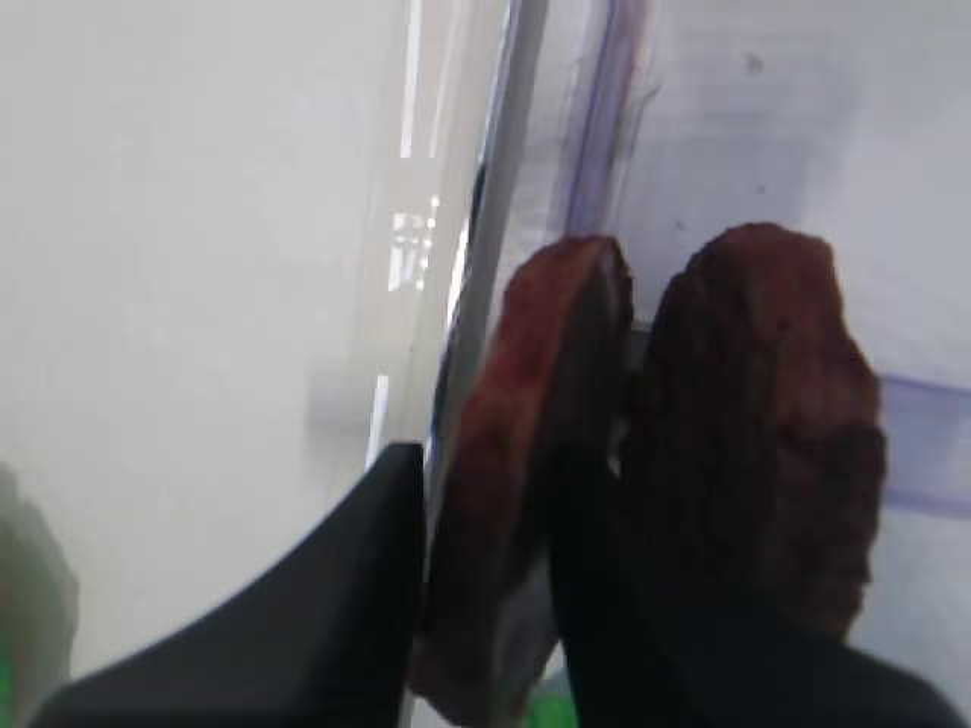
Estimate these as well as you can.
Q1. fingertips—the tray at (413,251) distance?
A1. 78 mm.

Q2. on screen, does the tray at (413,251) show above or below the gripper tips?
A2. Above.

